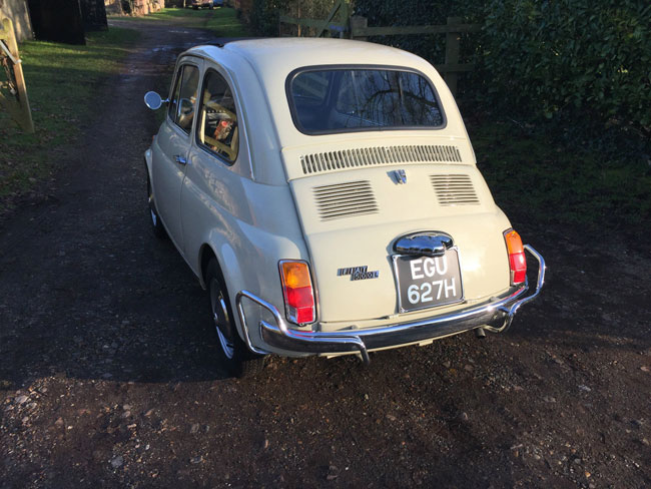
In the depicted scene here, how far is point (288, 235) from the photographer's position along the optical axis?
3104 mm

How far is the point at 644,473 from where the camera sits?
292 cm

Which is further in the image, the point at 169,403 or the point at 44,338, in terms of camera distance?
the point at 44,338

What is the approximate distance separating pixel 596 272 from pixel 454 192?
2355 millimetres

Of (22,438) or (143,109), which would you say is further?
(143,109)

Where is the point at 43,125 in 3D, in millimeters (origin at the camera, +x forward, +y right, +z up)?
(9828, -4876, 2053)

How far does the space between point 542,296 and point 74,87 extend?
11.9 meters

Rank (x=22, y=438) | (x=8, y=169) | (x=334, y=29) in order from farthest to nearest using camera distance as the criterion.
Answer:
(x=334, y=29) > (x=8, y=169) > (x=22, y=438)

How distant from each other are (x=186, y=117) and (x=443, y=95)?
1.97 meters

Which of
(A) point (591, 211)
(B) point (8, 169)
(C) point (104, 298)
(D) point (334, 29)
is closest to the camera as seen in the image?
(C) point (104, 298)

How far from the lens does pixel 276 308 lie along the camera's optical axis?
3.03m

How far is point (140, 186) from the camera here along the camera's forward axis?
7473 mm

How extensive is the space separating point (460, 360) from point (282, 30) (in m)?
13.5

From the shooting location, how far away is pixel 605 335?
13.7ft

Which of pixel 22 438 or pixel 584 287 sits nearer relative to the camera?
pixel 22 438

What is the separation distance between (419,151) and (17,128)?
8.03 m

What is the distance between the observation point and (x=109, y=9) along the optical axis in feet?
112

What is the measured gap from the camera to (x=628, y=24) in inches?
255

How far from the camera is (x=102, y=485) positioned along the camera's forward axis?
2.85 meters

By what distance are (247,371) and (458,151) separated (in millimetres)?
2010

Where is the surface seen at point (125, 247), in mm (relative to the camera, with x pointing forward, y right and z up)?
(5656, -1989, -25)

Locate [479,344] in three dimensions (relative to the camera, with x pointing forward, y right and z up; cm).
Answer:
(406, 110, -71)

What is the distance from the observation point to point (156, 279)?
5012 mm
